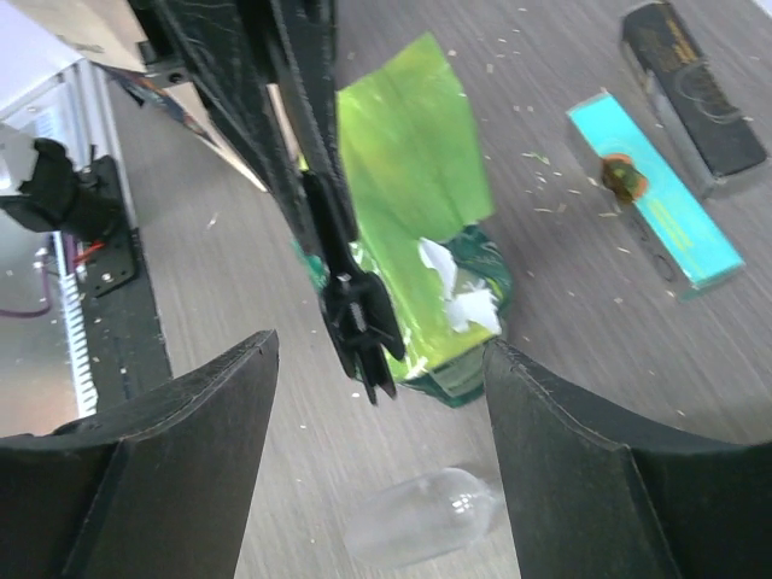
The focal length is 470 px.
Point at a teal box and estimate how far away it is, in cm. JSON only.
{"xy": [690, 252], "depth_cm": 36.3}
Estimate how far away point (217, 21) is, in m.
0.14
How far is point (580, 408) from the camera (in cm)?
8.9
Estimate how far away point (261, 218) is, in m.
0.55
